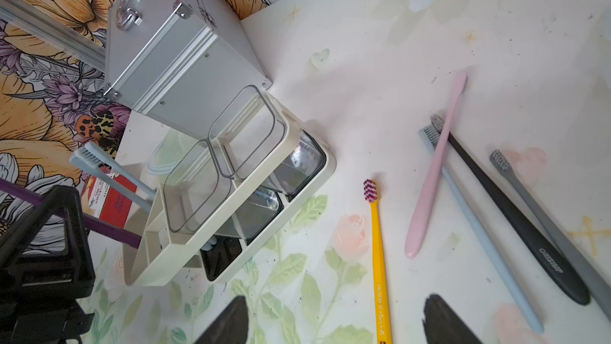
Distance from the end of the fingers to the pink toothbrush near x=432, y=178, please. I need it in millimetres. Answer in JSON. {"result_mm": 193}
The pale blue toothbrush near x=123, y=189 — how far ahead of the fingertips along the approach axis? I need it in millimetres. Answer in JSON. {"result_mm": 166}
Is the tool tip closer to the yellow toothbrush near x=379, y=257 or the toothbrush holder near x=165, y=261? Answer in JSON. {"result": "yellow toothbrush"}
gripper to the pale blue toothbrush near x=123, y=189: go left or go right? Answer in JSON. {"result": "left"}
Which direction, left or right, aligns the end effector with the black toothbrush near x=523, y=229? Answer in JSON. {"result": "right"}
Guess how far the black toothbrush near x=523, y=229 is from the lens. I need it in millimetres. Answer in JSON. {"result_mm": 213}
